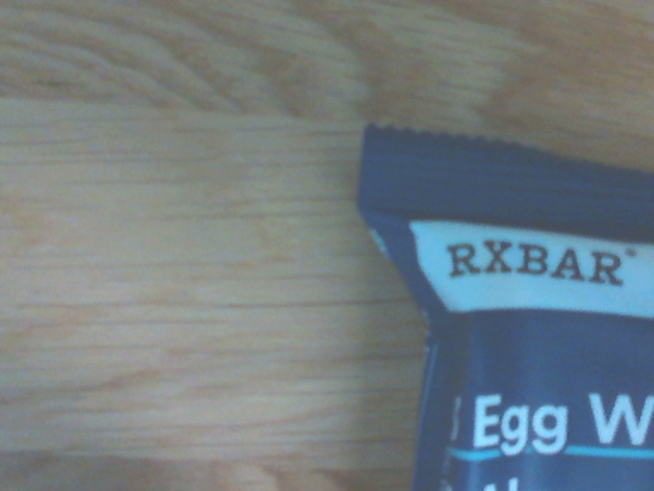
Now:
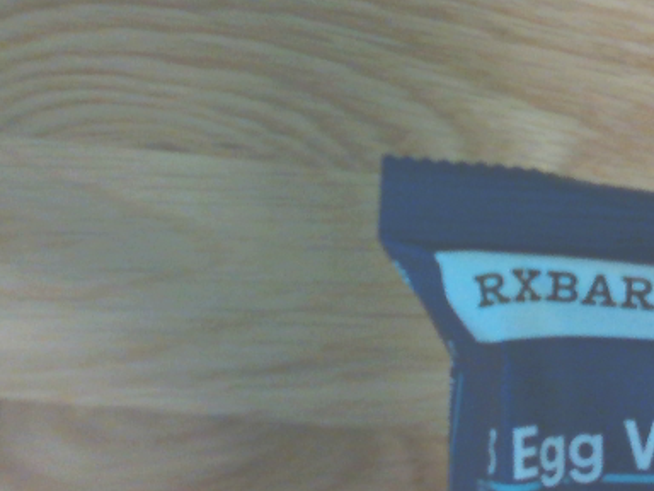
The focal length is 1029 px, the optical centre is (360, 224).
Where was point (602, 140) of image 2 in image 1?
[543, 57]
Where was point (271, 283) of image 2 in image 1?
[112, 265]
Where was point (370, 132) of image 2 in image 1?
[234, 59]
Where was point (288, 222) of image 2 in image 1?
[131, 184]
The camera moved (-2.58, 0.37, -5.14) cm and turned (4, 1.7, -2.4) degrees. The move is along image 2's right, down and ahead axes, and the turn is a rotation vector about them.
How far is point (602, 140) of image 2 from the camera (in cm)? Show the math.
In image 1: (543, 57)
Lens distortion: small
Without the rotation = (543, 57) rotated by (-4, -1.7, 2.4) degrees = (515, 138)
Disparity in x = 515 - 602 = -87 px
Pixels from centre = 515 - 360 = 155 px
Depth = (focal length × move right - pixels from centre × move ahead) / disparity = (1029 × (-2.58) - 155 × (-5.14)) / (-87) = (-2654.82 - (-796.7)) / (-87) = -1858.12 / (-87) = 21.4 cm
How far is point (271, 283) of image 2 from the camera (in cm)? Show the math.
In image 1: (112, 265)
Lens distortion: small
Without the rotation = (112, 265) rotated by (-4, -1.7, 2.4) degrees = (75, 327)
Disparity in x = 75 - 271 = -196 px
Pixels from centre = 75 - 360 = -285 px
Depth = (focal length × move right - pixels from centre × move ahead) / disparity = (1029 × (-2.58) - (-285) × (-5.14)) / (-196) = (-2654.82 - 1464.9) / (-196) = -4119.72 / (-196) = 21.0 cm
